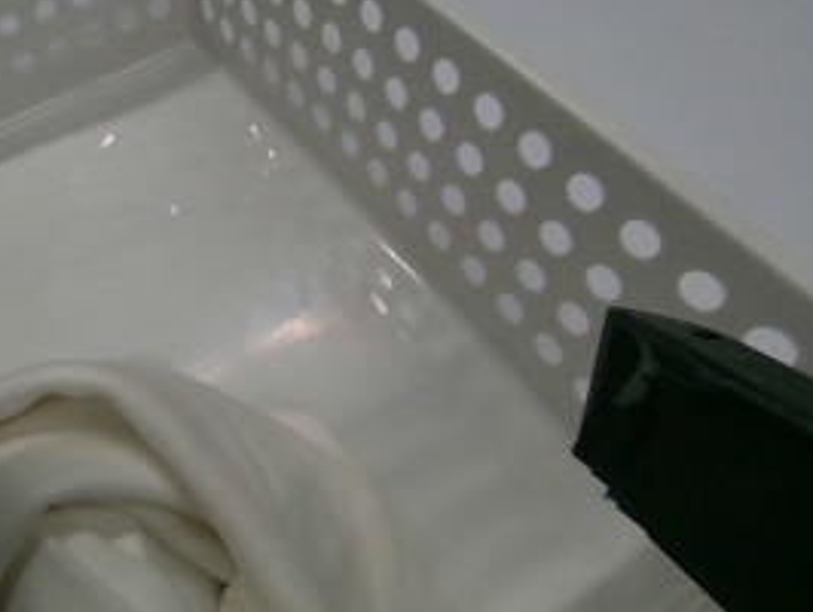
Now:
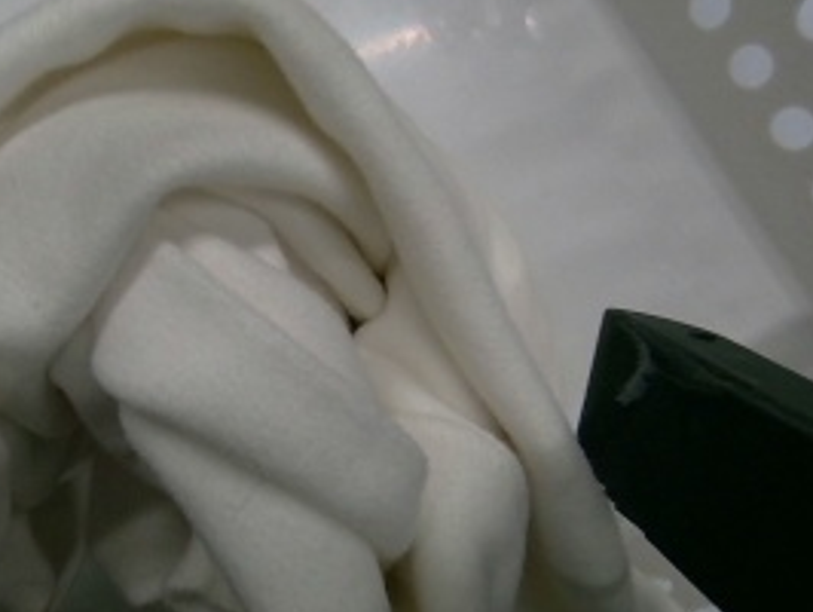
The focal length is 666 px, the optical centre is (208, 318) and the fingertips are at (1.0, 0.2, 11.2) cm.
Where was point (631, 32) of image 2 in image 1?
[472, 320]
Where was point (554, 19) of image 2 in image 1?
[420, 312]
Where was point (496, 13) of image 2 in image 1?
[383, 305]
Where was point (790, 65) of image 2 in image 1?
[569, 350]
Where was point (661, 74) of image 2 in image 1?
[499, 351]
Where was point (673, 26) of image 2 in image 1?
[494, 318]
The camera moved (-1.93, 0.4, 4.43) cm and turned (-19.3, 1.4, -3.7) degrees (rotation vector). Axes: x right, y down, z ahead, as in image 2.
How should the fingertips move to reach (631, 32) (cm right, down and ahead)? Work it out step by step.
In image 1: (472, 320)
Lens distortion: small
With the camera's turn undone = (472, 320) rotated by (19.3, -1.4, 3.7) degrees = (474, 106)
Parallax in x = 474 − 631 = -157 px
Pixels from centre = 474 − 208 = 266 px
Depth = (focal length × move right − pixels from centre × move ahead) ÷ parallax = (666 × (-1.93) − 266 × 4.43) ÷ (-157) = (-1285.38 − 1178.38) ÷ (-157) = -2463.76 ÷ (-157) = 15.7 cm
Right of the camera = (x − centre x) × depth ÷ focal length = (631 − 208) × 15.7 ÷ 666 = 10.0 cm
Down from the camera = (y − centre y) × depth ÷ focal length = (32 − 318) × 15.7 ÷ 666 = -6.7 cm
Offset = (right, down, depth) − fingertips = (10.0, -6.7, 15.7) − (1.0, 0.2, 11.2) = (9.0, -6.9, 4.5) cm
If I closed now, would that point be between the fingertips? no
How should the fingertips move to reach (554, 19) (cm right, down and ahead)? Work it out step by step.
In image 1: (420, 312)
Lens distortion: small
With the camera's turn undone = (420, 312) rotated by (19.3, -1.4, 3.7) degrees = (421, 94)
Parallax in x = 421 − 554 = -133 px
Pixels from centre = 421 − 208 = 213 px
Depth = (focal length × move right − pixels from centre × move ahead) ÷ parallax = (666 × (-1.93) − 213 × 4.43) ÷ (-133) = (-1285.38 − 943.59) ÷ (-133) = -2228.97 ÷ (-133) = 16.8 cm
Right of the camera = (x − centre x) × depth ÷ focal length = (554 − 208) × 16.8 ÷ 666 = 8.7 cm
Down from the camera = (y − centre y) × depth ÷ focal length = (19 − 318) × 16.8 ÷ 666 = -7.5 cm
Offset = (right, down, depth) − fingertips = (8.7, -7.5, 16.8) − (1.0, 0.2, 11.2) = (7.7, -7.7, 5.6) cm
If I closed now, would that point be between the fingertips? no
